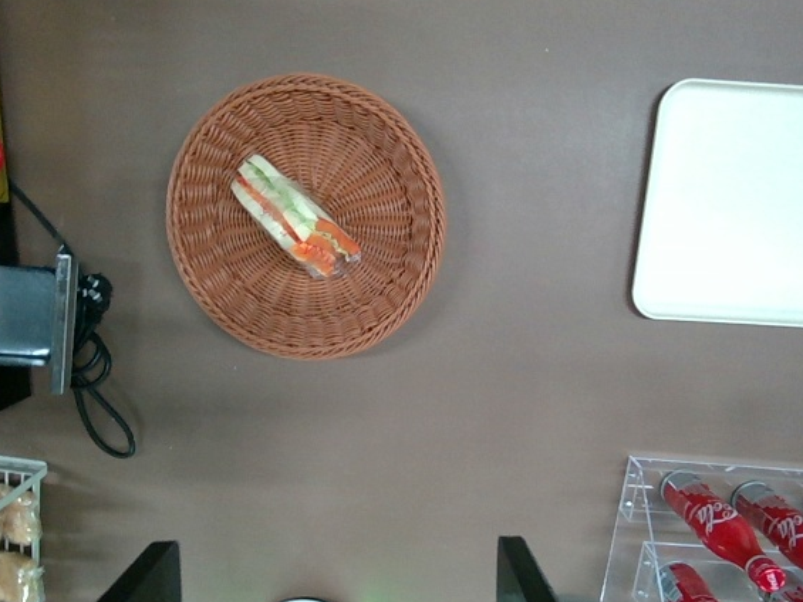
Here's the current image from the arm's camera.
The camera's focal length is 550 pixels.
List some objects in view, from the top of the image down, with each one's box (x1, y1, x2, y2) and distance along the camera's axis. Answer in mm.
brown wicker basket: [166, 74, 446, 359], 589 mm
wrapped sandwich: [232, 155, 361, 277], 553 mm
red cola bottle: [661, 471, 785, 592], 583 mm

